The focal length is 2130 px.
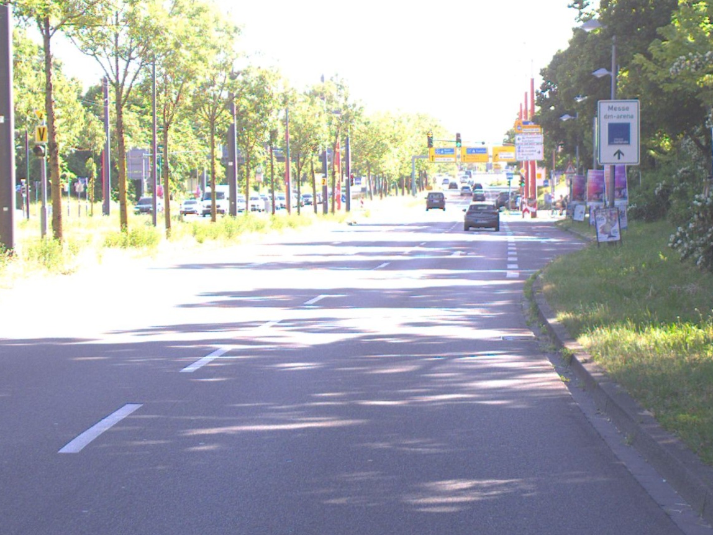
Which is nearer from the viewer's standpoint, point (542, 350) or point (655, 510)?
point (655, 510)

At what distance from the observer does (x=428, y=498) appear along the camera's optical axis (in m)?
11.0

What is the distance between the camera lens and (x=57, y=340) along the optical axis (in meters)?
22.7

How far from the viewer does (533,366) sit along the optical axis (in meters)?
19.7

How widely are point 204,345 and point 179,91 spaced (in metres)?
40.7

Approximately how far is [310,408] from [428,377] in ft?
9.52

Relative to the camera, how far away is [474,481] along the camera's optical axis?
11680mm

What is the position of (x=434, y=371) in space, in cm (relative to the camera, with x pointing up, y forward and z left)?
(-92, 1888, -69)

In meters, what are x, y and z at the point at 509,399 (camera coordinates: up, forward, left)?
(-1.01, 16.37, -1.17)

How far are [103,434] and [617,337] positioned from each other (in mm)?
7618

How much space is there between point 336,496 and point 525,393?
5.90 metres

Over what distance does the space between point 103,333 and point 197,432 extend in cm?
1003

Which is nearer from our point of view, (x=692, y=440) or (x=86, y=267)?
(x=692, y=440)

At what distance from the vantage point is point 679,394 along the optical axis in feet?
48.8

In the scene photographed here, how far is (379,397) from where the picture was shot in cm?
1656

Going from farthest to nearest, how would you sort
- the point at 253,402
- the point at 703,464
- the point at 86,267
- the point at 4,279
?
1. the point at 86,267
2. the point at 4,279
3. the point at 253,402
4. the point at 703,464

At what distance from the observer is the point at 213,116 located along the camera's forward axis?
73.5 metres

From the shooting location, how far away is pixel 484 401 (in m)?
16.2

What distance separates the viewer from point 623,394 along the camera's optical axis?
1545cm

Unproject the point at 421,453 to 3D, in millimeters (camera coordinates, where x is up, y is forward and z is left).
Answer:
(-1120, 12943, -395)

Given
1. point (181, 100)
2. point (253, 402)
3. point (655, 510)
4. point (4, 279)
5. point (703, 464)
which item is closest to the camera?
point (655, 510)

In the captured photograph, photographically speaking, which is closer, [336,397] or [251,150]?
[336,397]

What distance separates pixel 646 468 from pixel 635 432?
1.87 metres
